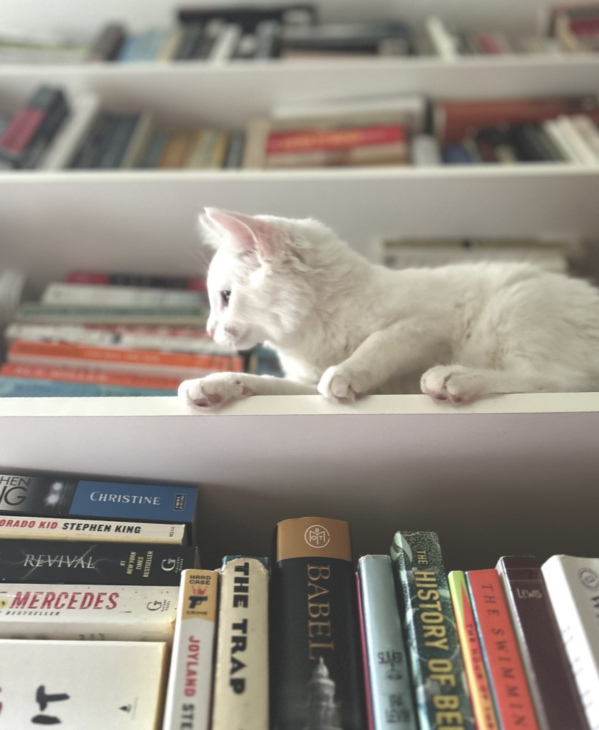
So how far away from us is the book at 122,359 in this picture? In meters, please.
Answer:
0.665 m
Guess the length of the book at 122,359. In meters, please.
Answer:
0.192 m
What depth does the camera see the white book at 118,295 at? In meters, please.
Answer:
0.750 m
